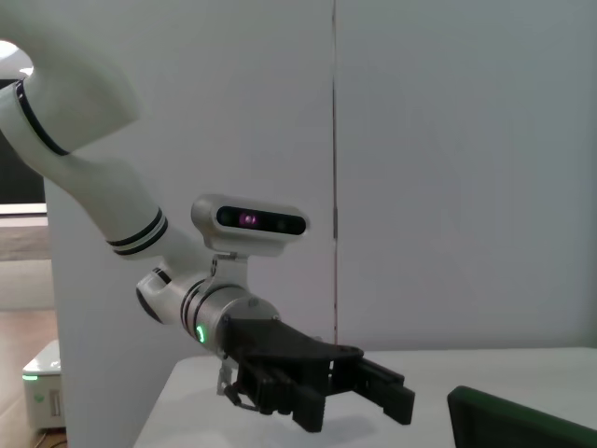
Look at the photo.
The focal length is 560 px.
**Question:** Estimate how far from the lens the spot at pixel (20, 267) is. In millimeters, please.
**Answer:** about 4865 millimeters

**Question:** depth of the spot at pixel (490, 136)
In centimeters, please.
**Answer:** about 75.8 centimeters

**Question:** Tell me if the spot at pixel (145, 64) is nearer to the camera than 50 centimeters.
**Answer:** no

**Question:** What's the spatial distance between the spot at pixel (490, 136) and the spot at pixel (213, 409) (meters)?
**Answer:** about 0.491 meters

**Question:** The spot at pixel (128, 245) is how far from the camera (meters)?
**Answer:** about 0.492 meters

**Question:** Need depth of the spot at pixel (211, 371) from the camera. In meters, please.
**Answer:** about 0.723 meters

